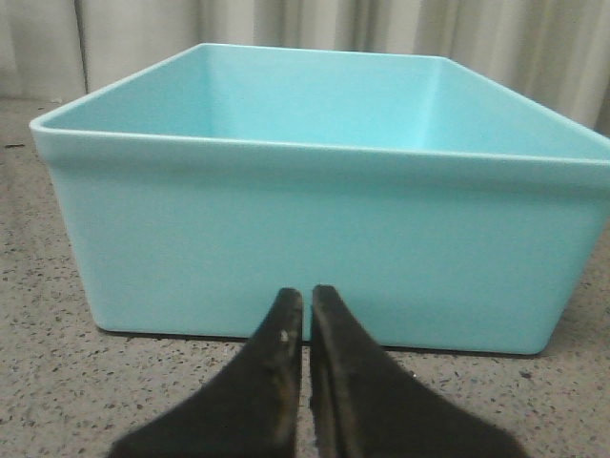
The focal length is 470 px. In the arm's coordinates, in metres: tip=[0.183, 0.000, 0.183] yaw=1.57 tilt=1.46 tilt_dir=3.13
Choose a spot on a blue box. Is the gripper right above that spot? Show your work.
Blue box: at (315, 229)
Going straight down, the gripper lands: below the image
Gap right in the image: about 0.007 m
Gap up in the image: about 0.080 m
Image right, in the arm's axes = (cos(yaw), sin(yaw)) = (cos(1.57), sin(1.57)) = (0.001, 1.000)
Image up, in the arm's axes = (-sin(yaw), cos(yaw)) = (-1.000, 0.001)
Move = gap right * image right + gap up * image up = 0.007 * (0.001, 1.000) + 0.080 * (-1.000, 0.001) = (-0.080, 0.007) m
Target = tip + move = (0.183, 0.000) + (-0.080, 0.007) = (0.103, 0.007) m
Distance to move = sqrt((-0.080)^2 + 0.007^2) = 0.080 m
Lined up (within 0.02 m)? 0.080 >= 0.02, so no
